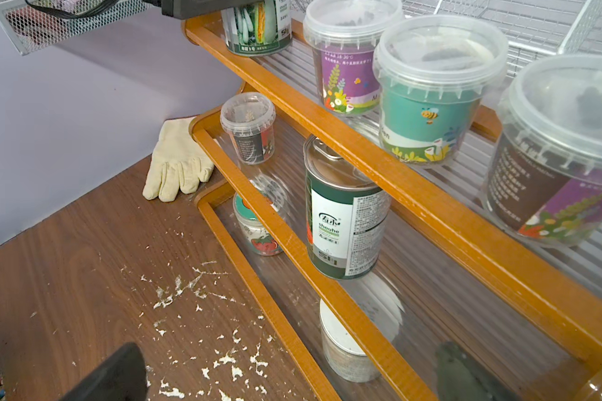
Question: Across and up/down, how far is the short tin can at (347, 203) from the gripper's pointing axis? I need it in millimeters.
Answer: The gripper should go 42 mm right and 21 mm down.

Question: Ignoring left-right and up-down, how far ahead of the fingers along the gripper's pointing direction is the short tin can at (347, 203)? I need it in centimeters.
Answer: Something like 13.2 cm.

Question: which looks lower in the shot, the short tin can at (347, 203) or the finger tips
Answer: In the shot, the finger tips appear lower than the short tin can at (347, 203).

